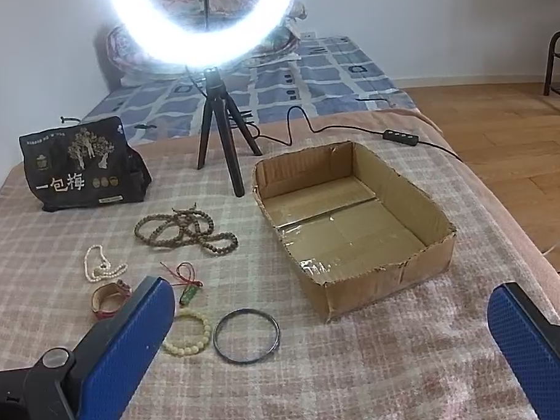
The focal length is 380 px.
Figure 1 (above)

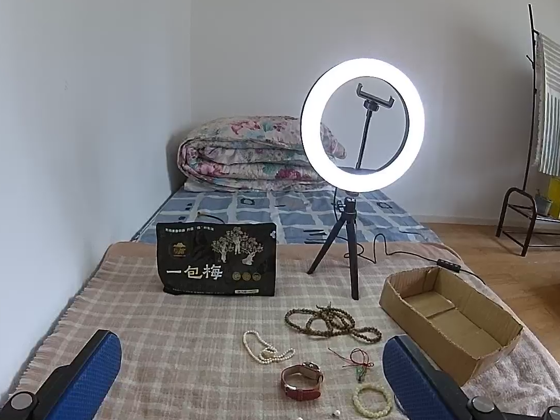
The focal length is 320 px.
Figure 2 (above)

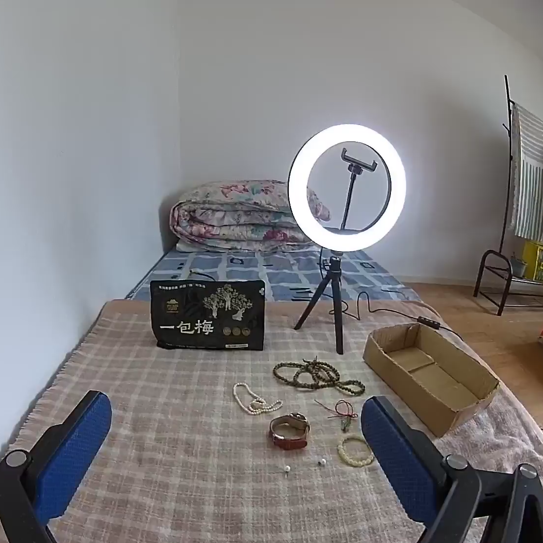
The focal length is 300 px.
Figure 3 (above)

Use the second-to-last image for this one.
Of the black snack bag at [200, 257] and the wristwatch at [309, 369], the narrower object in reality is the wristwatch.
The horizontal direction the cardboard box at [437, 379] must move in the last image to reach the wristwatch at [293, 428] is left.
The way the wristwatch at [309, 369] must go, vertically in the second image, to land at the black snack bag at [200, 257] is up.
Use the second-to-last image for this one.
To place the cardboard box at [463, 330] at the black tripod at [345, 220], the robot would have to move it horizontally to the left in the image.
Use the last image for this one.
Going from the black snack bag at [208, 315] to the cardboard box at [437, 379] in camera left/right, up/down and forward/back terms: 45.8cm right, 12.8cm down and 12.5cm back.
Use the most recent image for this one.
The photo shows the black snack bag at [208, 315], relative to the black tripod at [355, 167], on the left.
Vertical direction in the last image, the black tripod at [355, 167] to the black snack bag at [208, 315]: down.
